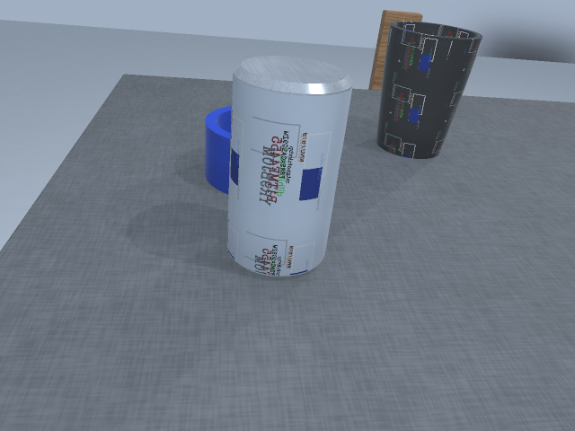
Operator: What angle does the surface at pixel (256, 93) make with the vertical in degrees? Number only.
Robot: 0
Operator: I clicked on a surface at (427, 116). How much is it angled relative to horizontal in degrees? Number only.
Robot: 85
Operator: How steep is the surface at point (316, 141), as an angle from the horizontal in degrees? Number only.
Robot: 90
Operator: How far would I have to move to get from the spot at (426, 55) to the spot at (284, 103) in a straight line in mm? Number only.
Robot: 245
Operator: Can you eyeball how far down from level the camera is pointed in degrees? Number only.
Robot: 31
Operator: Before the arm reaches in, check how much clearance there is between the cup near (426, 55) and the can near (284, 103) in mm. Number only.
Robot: 181
